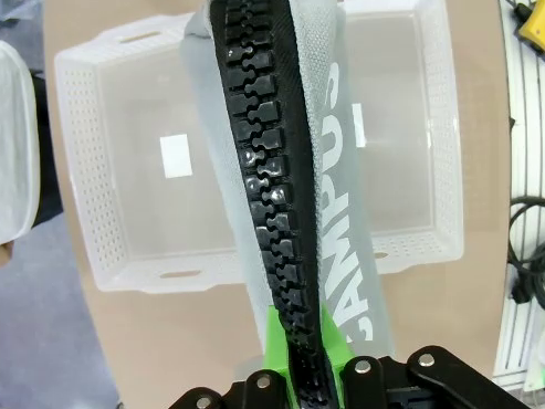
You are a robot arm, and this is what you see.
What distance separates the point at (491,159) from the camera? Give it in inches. 17.1
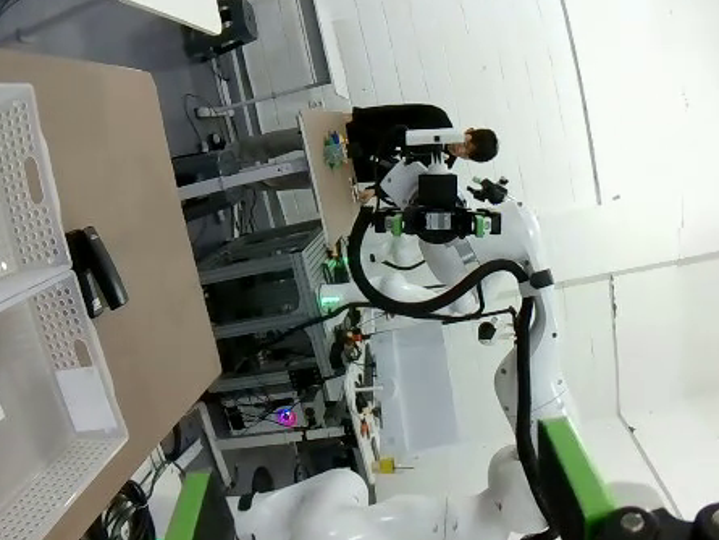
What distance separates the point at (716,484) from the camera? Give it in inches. 115.0
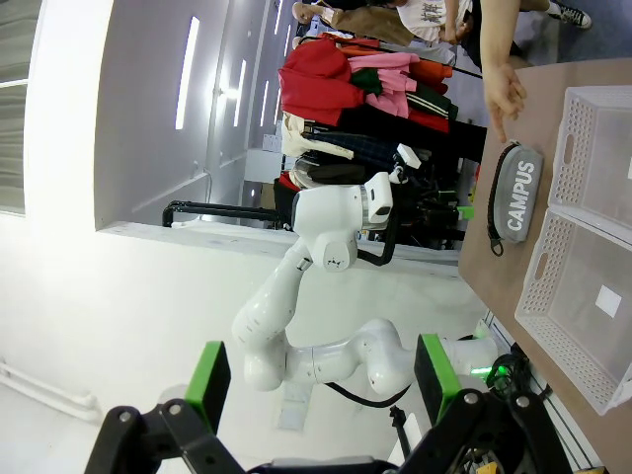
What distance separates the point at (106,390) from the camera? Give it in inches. 82.1
